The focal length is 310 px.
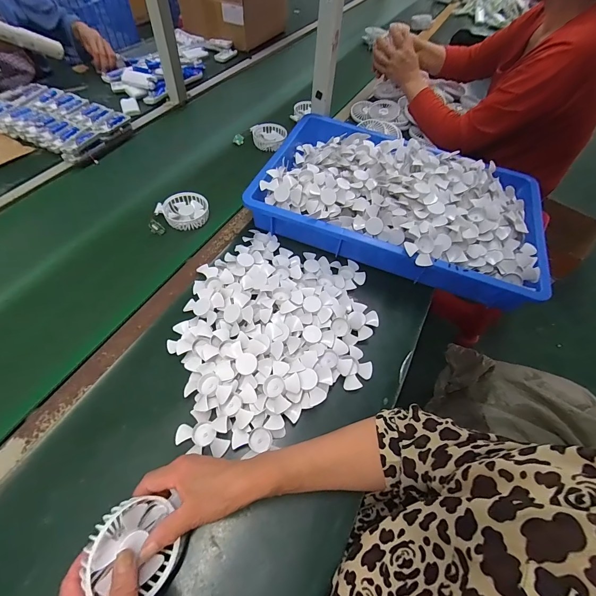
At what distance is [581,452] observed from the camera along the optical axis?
219 mm

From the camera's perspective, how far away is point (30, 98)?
31.84 inches

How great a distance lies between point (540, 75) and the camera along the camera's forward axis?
64.3 cm

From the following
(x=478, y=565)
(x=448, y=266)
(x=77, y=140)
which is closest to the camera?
(x=478, y=565)

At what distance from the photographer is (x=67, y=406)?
433mm

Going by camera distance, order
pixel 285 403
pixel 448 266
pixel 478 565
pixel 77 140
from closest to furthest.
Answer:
1. pixel 478 565
2. pixel 285 403
3. pixel 448 266
4. pixel 77 140

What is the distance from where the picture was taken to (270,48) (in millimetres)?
1150

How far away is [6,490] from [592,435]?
1237mm

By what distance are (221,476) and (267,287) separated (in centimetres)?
29.1

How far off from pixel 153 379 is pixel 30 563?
222mm

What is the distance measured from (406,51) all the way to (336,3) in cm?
30.6

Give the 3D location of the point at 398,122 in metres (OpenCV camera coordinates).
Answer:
(0.288, -0.506, 0.896)

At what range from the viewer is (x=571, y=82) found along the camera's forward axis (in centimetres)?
65.4

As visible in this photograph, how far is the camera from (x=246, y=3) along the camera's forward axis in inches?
39.86

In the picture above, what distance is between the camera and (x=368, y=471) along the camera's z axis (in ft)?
1.187

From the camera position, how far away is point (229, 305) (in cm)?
52.0

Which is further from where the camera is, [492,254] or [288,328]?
[492,254]

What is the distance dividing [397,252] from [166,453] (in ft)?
1.530

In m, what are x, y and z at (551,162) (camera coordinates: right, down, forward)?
(0.711, -0.380, 0.873)

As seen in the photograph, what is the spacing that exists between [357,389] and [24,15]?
1.398 meters

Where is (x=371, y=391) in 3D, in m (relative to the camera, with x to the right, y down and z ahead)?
(0.113, 0.145, 0.483)

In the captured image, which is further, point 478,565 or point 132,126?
point 132,126

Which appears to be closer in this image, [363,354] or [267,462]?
[267,462]
